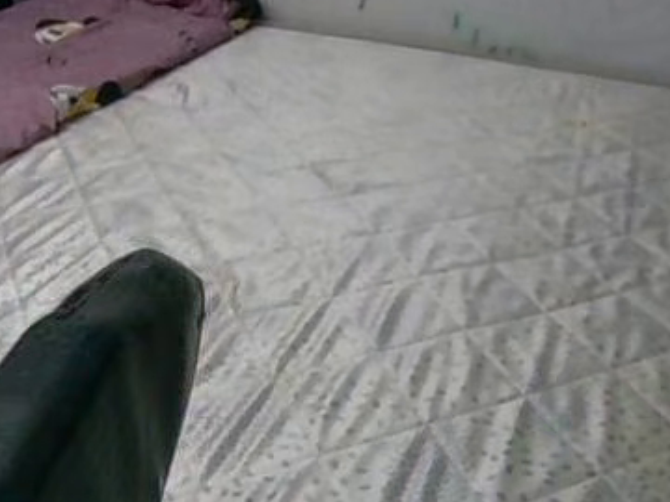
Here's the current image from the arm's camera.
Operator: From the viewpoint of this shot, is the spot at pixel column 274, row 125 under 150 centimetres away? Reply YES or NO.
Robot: YES
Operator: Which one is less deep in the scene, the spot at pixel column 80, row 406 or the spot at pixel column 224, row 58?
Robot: The spot at pixel column 80, row 406 is closer.
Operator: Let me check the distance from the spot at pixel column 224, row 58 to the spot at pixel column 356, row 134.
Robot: They're about 37.7 centimetres apart.
